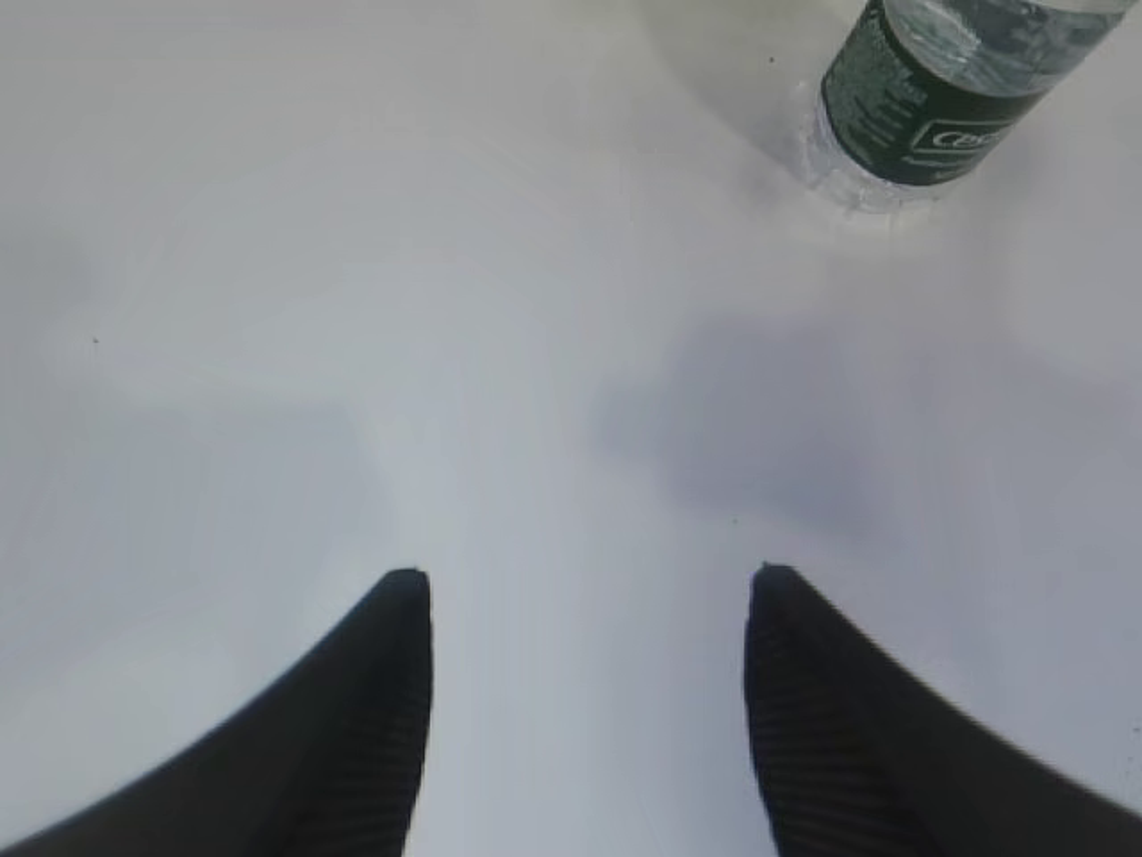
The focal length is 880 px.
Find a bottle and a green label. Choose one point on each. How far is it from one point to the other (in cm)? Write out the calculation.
Bottle: at (930, 81), depth ~ 24.7 cm
Green label: at (910, 125), depth ~ 26.5 cm
Gap in the image plane ~ 0.7 cm
Depth gap = 26.5 - 24.7 = 1.8 cm
Straight-line distance = sqrt(gap in the image plane**2 + depth gap**2) = sqrt(0.7**2 + 1.8**2) = 1.9 cm
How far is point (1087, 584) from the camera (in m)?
0.293
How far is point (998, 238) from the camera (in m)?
0.320
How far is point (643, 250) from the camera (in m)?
0.314
